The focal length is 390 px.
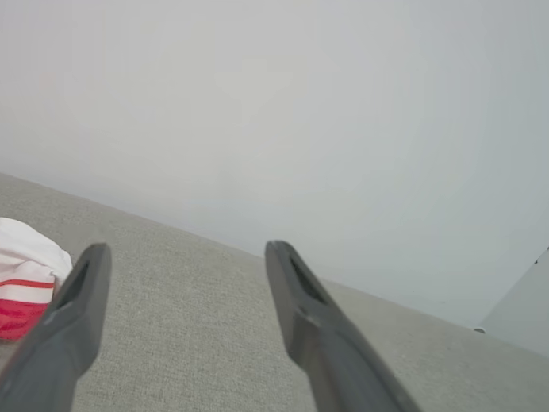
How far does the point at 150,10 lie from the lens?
46.7cm

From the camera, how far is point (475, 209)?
0.705 m

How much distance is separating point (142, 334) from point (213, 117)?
0.348m

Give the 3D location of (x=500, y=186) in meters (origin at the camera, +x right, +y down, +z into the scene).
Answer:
(0.349, -0.031, 0.693)

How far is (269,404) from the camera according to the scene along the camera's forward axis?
27.5 cm

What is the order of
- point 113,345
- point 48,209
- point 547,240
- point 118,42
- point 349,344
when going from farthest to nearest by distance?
point 547,240 → point 118,42 → point 48,209 → point 113,345 → point 349,344

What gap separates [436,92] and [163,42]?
0.386 metres

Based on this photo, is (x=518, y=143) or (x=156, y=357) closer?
(x=156, y=357)

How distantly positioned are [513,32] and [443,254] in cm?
35.4

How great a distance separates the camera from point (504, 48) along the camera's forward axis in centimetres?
59.0

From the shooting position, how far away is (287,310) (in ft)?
0.277

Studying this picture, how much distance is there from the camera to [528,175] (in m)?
0.694

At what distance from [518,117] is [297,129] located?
1.073ft

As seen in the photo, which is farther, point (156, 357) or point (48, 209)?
point (48, 209)

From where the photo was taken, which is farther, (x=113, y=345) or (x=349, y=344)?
(x=113, y=345)

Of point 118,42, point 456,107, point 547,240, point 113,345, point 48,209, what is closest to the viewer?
point 113,345

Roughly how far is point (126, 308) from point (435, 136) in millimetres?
516

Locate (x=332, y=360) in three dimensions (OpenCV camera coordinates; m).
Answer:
(0.009, 0.027, 0.071)

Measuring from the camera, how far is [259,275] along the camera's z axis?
1.371 feet

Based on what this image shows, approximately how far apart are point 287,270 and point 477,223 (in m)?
0.710

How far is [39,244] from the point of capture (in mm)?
243

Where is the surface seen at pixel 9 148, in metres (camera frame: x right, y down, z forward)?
(-0.381, -0.084, 0.499)

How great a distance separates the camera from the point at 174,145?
21.70 inches
